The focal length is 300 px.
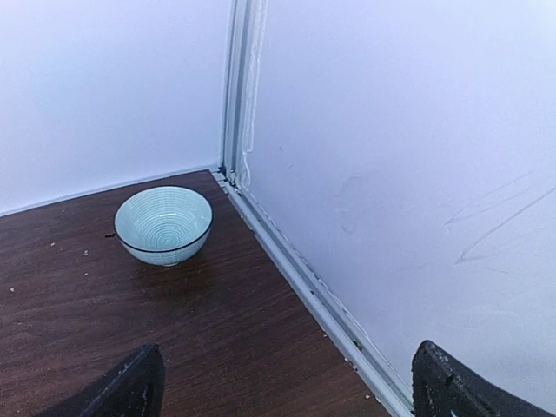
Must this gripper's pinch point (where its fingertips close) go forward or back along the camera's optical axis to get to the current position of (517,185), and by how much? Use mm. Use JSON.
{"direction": "forward", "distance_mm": 64}

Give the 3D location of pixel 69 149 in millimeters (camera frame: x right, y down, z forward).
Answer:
(-332, -88, 372)

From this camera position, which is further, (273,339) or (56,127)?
(56,127)

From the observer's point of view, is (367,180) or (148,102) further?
(148,102)

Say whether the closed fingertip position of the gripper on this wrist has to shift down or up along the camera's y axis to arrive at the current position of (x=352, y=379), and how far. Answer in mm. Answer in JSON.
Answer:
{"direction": "down", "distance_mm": 111}

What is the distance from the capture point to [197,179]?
0.476 m

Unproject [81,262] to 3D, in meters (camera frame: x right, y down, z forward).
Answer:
(-0.246, 0.069, 0.299)

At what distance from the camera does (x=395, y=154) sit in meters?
0.248

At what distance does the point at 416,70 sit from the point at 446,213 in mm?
119

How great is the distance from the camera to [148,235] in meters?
0.326

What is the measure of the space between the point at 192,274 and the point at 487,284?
0.975ft

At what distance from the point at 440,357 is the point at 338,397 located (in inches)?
7.93

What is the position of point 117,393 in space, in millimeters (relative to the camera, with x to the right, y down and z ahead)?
(-46, 53, 62)

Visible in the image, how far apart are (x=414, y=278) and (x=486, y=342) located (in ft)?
0.305

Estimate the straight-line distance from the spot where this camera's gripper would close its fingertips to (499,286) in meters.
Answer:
0.185

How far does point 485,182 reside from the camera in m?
0.178

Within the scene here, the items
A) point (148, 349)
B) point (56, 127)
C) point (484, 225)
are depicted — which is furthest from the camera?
point (56, 127)

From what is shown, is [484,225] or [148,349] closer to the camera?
[148,349]

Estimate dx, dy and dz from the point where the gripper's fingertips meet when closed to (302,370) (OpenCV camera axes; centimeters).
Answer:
(1.8, 10.0, 15.6)

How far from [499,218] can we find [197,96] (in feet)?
1.458

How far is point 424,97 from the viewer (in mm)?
207

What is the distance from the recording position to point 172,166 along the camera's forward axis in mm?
496

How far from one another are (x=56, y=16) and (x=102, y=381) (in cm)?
43.8

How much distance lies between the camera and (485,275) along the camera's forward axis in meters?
0.188

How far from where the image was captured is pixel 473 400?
52 mm

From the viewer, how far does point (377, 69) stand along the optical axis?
0.790 feet

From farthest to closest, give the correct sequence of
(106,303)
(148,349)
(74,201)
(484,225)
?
(74,201) > (106,303) > (484,225) > (148,349)
